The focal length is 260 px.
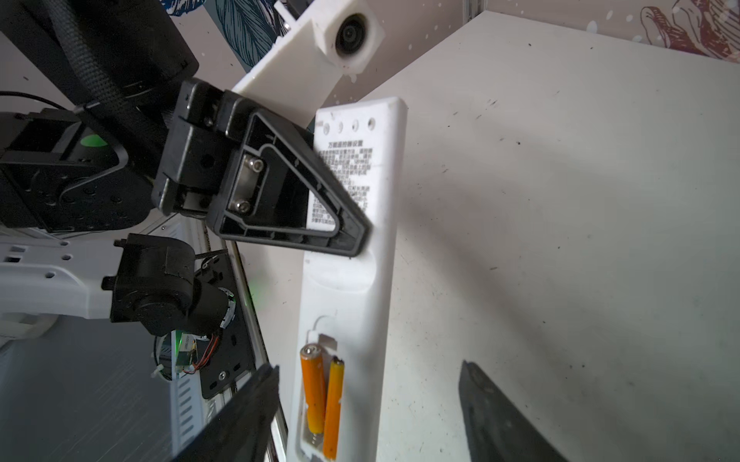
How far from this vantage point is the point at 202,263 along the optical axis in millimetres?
436

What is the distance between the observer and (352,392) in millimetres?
117

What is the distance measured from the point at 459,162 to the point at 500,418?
37.0 centimetres

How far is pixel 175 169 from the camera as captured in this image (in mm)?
121

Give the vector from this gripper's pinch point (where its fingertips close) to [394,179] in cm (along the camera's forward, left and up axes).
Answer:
(2.0, -1.2, 7.0)

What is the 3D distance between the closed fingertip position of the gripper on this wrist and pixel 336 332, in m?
0.032

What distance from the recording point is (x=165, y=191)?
0.124 m

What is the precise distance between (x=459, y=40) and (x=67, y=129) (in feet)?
2.104

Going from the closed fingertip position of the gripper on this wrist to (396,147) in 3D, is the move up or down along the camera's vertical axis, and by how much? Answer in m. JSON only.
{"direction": "up", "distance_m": 0.083}

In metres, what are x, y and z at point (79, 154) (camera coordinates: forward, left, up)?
(0.169, 0.189, 0.044)

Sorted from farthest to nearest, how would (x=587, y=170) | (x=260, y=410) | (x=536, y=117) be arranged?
(x=536, y=117) > (x=587, y=170) > (x=260, y=410)

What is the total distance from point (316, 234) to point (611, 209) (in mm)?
348

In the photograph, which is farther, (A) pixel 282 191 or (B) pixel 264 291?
(B) pixel 264 291

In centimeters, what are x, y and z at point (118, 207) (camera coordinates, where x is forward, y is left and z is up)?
(18.8, 18.1, 1.3)

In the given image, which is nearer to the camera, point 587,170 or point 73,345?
point 587,170

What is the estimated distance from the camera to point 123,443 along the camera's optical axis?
1.081ft

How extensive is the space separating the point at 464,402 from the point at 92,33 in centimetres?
23.7

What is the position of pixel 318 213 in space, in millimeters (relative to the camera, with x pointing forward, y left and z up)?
(129, 25, 6)

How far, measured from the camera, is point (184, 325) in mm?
304

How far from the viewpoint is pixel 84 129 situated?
0.575 feet

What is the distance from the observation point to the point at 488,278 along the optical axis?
0.979 feet

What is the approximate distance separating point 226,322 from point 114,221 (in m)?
0.207

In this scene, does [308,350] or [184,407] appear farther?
[184,407]

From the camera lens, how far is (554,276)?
10.98 inches

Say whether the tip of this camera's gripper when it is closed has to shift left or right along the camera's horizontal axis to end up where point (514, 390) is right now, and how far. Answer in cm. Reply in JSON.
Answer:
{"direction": "right", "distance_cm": 13.6}

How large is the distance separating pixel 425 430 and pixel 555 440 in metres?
0.107

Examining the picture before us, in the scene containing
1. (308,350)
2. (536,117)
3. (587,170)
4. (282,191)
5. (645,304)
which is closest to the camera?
(308,350)
